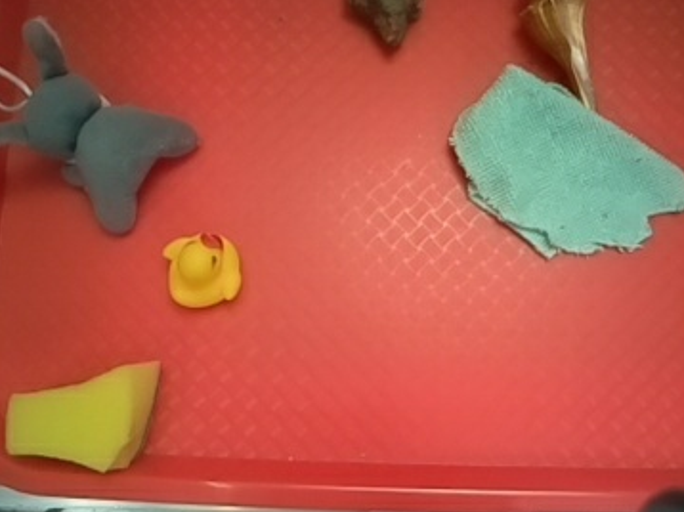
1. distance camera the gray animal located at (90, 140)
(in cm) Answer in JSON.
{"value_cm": 25.5}
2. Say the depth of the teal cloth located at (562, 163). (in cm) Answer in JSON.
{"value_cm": 28.3}
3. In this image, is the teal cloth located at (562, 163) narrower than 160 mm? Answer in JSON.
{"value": true}
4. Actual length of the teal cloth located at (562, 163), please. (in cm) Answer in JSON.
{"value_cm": 10.1}
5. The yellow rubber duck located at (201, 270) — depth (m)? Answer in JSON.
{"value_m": 0.262}
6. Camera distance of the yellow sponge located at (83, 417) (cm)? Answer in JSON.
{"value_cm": 25.0}
